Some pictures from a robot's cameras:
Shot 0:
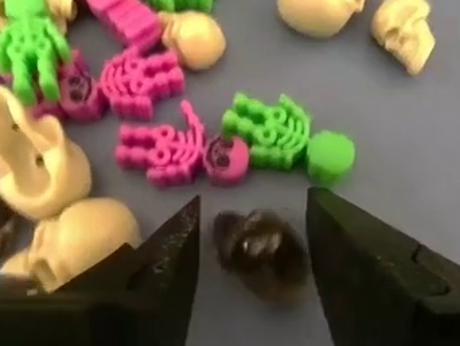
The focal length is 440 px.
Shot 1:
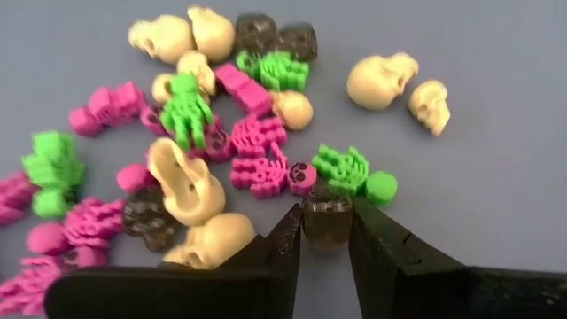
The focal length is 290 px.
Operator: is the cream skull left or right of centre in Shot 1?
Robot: right
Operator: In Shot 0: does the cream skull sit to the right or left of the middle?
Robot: right
